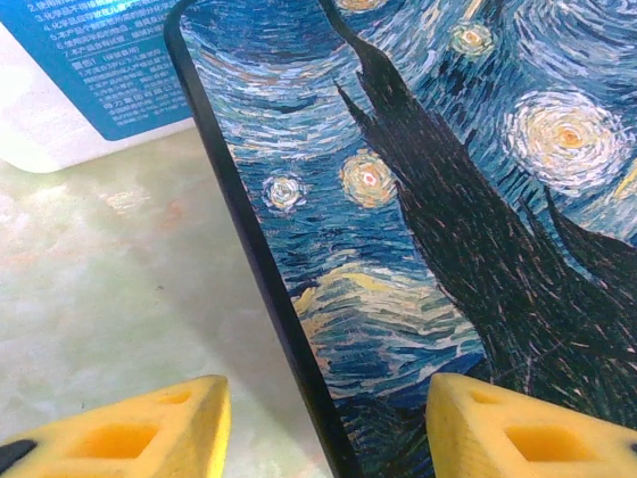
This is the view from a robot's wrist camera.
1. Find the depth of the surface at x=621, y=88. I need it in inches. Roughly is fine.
5 inches.
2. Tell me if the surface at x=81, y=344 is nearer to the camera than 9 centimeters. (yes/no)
No
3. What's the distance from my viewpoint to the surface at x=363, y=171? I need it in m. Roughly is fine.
Somewhere near 0.11 meters.
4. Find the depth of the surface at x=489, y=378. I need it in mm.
Somewhere near 93 millimeters.
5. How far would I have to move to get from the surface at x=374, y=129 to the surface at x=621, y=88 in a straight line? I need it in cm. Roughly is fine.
I'd say 7 centimeters.
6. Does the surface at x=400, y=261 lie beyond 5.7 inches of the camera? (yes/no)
No
